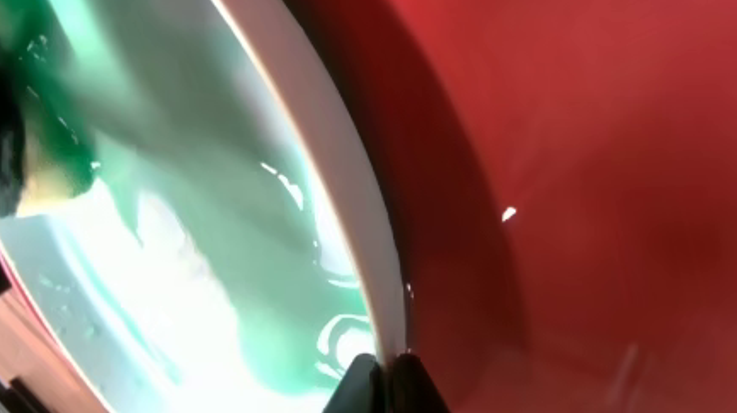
depth from camera for the spot at pixel (55, 34)
[cm] Format: JSON -> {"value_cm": 14.2}
From this vantage point, how far off is the spot at pixel (300, 79) in cm? Format: JSON -> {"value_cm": 8.8}
What's the camera's distance to the spot at pixel (85, 11) in cm? Format: JSON -> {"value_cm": 12.9}
